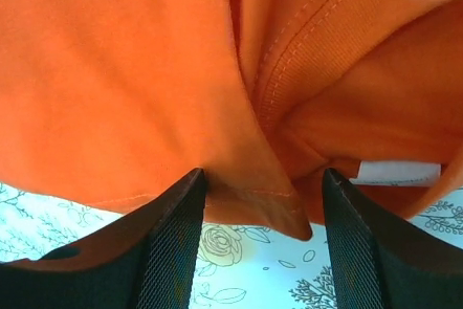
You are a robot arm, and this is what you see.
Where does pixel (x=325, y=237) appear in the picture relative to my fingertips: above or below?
below
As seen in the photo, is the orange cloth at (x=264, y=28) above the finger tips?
yes
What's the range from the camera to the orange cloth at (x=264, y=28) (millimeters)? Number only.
124
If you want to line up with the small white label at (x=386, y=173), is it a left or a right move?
right
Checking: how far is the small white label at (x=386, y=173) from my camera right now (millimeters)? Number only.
140
